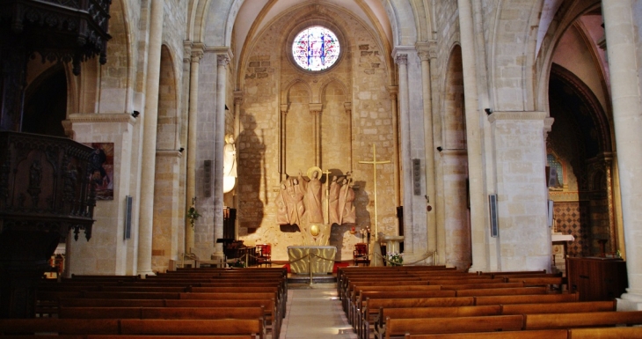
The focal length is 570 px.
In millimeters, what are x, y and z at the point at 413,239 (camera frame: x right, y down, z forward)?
(2934, 2225, 18016)

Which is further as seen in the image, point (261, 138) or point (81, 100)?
point (261, 138)

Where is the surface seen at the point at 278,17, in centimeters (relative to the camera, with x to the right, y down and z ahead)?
(-192, -686, 2569)

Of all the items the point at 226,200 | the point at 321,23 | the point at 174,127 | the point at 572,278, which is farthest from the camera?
the point at 321,23

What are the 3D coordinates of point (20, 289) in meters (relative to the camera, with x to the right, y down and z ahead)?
(-3.58, 1.42, 6.79)

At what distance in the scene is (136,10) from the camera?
12.1 metres

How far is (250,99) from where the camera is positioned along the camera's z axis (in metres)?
25.5

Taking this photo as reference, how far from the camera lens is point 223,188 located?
20.6m

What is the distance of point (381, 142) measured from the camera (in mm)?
24734

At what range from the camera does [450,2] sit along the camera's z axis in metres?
15.4

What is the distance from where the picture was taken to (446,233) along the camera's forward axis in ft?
51.6

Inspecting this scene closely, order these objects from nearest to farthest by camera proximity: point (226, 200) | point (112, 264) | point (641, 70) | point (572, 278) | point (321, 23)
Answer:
point (641, 70)
point (572, 278)
point (112, 264)
point (226, 200)
point (321, 23)

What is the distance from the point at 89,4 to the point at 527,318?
249 inches

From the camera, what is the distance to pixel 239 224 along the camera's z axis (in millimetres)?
24469

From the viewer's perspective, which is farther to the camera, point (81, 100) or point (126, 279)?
point (81, 100)

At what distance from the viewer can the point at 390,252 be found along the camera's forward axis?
60.7ft

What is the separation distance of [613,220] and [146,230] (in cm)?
1481

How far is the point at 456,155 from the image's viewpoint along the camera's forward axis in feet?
52.9

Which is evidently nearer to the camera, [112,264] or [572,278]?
[572,278]

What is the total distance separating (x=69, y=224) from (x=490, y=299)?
5.04m

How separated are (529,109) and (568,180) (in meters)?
9.90

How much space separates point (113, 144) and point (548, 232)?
9.00 m

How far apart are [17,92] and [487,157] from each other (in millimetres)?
8826
